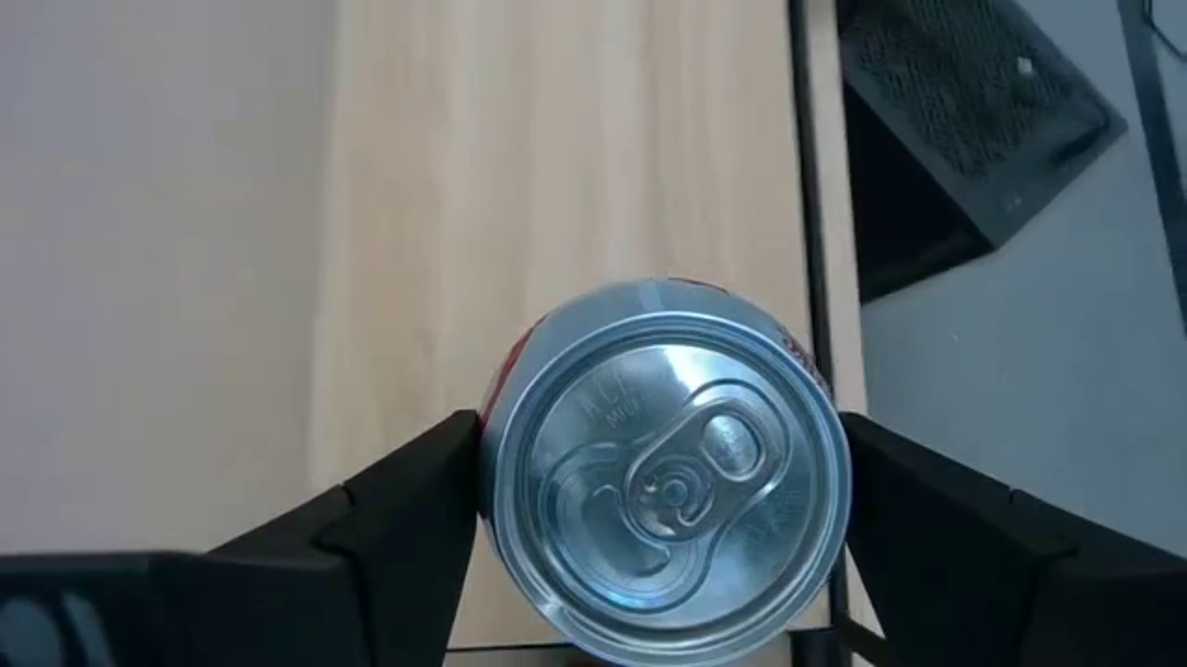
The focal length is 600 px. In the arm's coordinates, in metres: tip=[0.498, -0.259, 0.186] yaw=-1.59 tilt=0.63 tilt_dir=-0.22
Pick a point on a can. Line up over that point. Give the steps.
Can: pixel (664, 451)
Going straight down, the gripper lands at: (659, 438)
Offset right in the picture ≈ -0.004 m
Offset up in the picture ≈ -0.003 m
Picture right, in the arm's axes = (cos(yaw), sin(yaw)) = (cos(-1.59), sin(-1.59)) = (-0.019, -1.000)
Picture up, in the arm's axes = (-sin(yaw), cos(yaw)) = (1.000, -0.019)
Move = offset right × picture right + offset up × picture up = -0.004 × (-0.019, -1.000) + (-0.003) × (1.000, -0.019) = (-0.003, 0.004) m
Goal = tip + move = (0.498, -0.259) + (-0.003, 0.004) = (0.495, -0.255) m
Length of the move = √((-0.003)² + 0.004²) = 0.005 m
Lined up already (within 0.02 m)? 0.005 < 0.02, so yes
